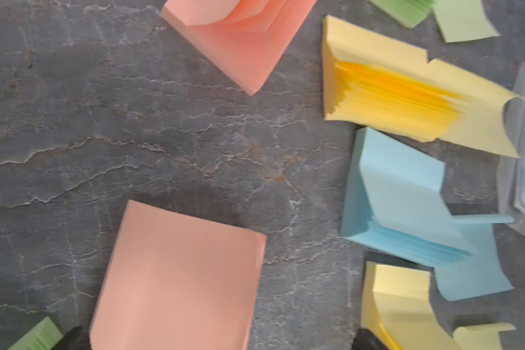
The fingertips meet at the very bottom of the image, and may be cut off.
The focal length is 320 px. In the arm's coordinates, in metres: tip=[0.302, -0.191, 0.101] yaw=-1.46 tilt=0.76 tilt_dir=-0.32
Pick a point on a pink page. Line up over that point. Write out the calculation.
Pink page: pixel (177, 297)
Where the gripper would land: (162, 302)
Gap right in the picture ≈ 0.007 m
Gap up in the picture ≈ 0.002 m
Picture right, in the arm's axes = (cos(yaw), sin(yaw)) = (cos(-1.46), sin(-1.46)) = (0.111, -0.994)
Picture up, in the arm's axes = (-sin(yaw), cos(yaw)) = (0.994, 0.111)
Move = gap right · picture right + gap up · picture up = 0.007 · (0.111, -0.994) + 0.002 · (0.994, 0.111) = (0.003, -0.007) m
New position = tip + move = (0.302, -0.191) + (0.003, -0.007) = (0.305, -0.198) m
Length of the move = √(0.003² + (-0.007)²) = 0.008 m
Lined up before the move (within 0.02 m)? 0.008 < 0.02, so yes
